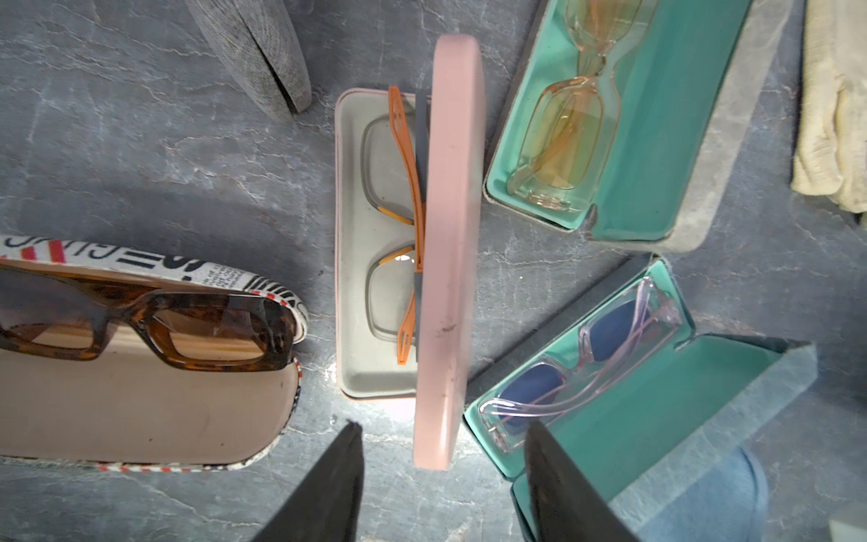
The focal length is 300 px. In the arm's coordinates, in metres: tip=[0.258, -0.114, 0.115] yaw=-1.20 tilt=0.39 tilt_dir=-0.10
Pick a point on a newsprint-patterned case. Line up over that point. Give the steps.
Newsprint-patterned case: pixel (141, 412)
Where the gripper would land: (425, 397)
Gap right in the picture ≈ -0.135 m
Gap up in the picture ≈ -0.022 m
Picture right, in the arm's axes = (cos(yaw), sin(yaw)) = (cos(-1.20), sin(-1.20)) = (0.362, -0.932)
Picture up, in the arm's axes = (-sin(yaw), cos(yaw)) = (0.932, 0.362)
Move = gap right * picture right + gap up * picture up = -0.135 * (0.362, -0.932) + (-0.022) * (0.932, 0.362) = (-0.069, 0.118) m
Target = tip + move = (0.258, -0.114) + (-0.069, 0.118) = (0.189, 0.004) m
Length of the move = sqrt((-0.069)^2 + 0.118^2) = 0.137 m
Lined up to begin with (within 0.02 m)? 0.137 >= 0.02, so no
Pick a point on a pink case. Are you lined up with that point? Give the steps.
Pink case: pixel (450, 235)
Where the gripper would land: (425, 397)
Gap right in the picture ≈ 0.009 m
Gap up in the picture ≈ 0.059 m
Picture right, in the arm's axes = (cos(yaw), sin(yaw)) = (cos(-1.20), sin(-1.20)) = (0.362, -0.932)
Picture up, in the arm's axes = (-sin(yaw), cos(yaw)) = (0.932, 0.362)
Move = gap right * picture right + gap up * picture up = 0.009 * (0.362, -0.932) + 0.059 * (0.932, 0.362) = (0.058, 0.013) m
Target = tip + move = (0.258, -0.114) + (0.058, 0.013) = (0.316, -0.101) m
Length of the move = sqrt(0.058^2 + 0.013^2) = 0.059 m
Lined up (within 0.02 m)? 0.059 >= 0.02, so no
